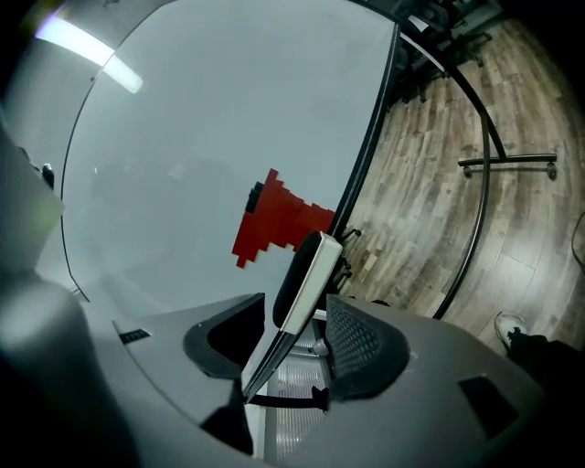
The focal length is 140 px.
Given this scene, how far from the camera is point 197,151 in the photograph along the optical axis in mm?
136

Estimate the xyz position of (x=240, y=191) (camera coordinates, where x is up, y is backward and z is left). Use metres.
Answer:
(0.044, -0.150, 0.057)

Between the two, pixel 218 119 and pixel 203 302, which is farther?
pixel 203 302

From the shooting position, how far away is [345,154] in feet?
0.499

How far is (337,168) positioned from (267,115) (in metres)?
0.107

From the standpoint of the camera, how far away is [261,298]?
101mm

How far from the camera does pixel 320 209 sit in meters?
0.162

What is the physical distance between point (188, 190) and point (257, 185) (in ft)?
0.286

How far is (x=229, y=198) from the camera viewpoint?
0.150 metres

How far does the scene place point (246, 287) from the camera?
0.558 ft

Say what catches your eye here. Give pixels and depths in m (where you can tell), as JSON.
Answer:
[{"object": "eraser", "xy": [309, 275]}, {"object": "board", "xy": [200, 165], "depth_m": 0.140}]

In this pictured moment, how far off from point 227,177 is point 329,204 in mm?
124

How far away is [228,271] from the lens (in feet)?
0.540

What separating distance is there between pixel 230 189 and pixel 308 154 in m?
0.099

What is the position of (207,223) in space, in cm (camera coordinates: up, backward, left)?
(0.8, -15.2, 10.1)

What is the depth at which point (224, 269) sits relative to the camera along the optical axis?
0.163 m
